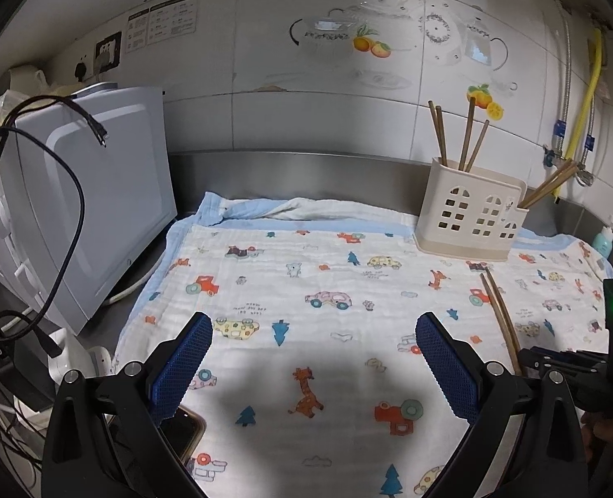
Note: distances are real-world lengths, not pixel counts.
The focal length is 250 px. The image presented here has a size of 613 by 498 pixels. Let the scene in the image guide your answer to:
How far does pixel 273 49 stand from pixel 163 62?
0.719ft

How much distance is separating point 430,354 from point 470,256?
351 millimetres

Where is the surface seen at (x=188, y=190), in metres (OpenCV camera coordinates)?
(-0.233, -0.114, 0.451)

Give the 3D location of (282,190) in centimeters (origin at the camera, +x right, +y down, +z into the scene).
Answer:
(-4.3, -10.5, 44.8)

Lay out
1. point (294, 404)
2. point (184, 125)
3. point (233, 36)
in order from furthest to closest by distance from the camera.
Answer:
1. point (184, 125)
2. point (233, 36)
3. point (294, 404)

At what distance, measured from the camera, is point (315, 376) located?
8.21 inches

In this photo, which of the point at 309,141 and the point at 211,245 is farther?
the point at 309,141

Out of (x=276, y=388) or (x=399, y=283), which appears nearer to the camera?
(x=276, y=388)

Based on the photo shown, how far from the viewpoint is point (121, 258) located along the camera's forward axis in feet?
0.924

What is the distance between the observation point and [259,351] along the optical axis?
8.99 inches

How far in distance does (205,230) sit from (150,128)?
0.194 metres

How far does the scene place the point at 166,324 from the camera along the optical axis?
9.46 inches

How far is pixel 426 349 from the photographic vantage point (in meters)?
0.094

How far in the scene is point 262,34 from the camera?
0.311m

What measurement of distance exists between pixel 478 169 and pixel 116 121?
54.0cm

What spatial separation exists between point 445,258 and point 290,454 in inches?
13.82

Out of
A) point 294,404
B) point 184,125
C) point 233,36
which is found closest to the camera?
point 294,404

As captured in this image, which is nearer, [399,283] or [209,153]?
[399,283]

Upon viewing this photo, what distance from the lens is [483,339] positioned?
9.14 inches

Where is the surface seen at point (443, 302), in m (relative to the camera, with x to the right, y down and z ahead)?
(0.174, 0.069, 0.285)

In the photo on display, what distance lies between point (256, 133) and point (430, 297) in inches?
15.29

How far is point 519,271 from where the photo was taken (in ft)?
1.092

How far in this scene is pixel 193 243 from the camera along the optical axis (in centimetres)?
37.0
